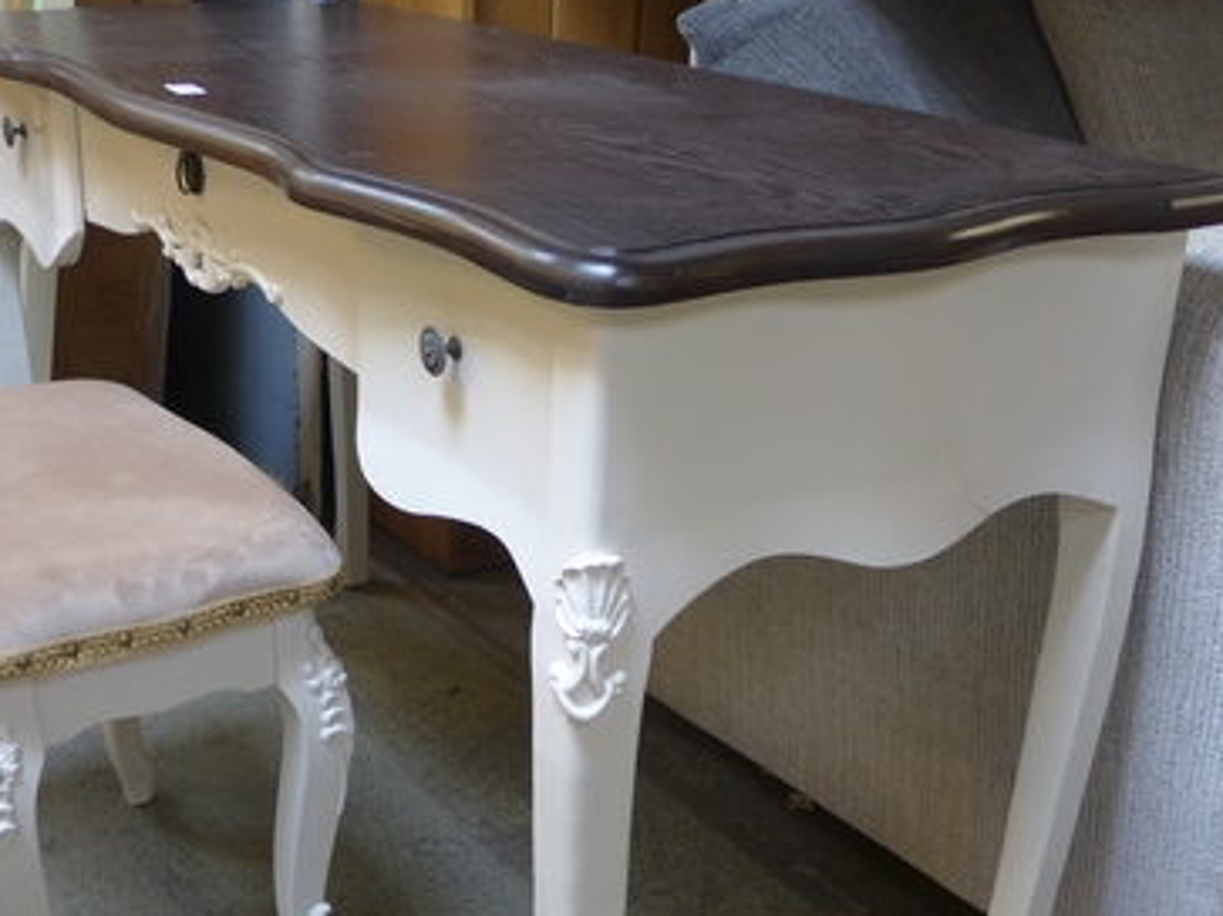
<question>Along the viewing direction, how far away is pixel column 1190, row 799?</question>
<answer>Its depth is about 2.01 m.</answer>
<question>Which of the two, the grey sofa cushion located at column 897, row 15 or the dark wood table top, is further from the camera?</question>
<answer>My answer is the grey sofa cushion.</answer>
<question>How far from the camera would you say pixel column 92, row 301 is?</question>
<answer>Approximately 3.12 m.</answer>
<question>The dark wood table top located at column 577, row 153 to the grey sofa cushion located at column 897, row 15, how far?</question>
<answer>It's about 0.73 m.</answer>
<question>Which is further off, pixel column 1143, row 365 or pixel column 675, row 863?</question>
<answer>The more distant is pixel column 675, row 863.</answer>
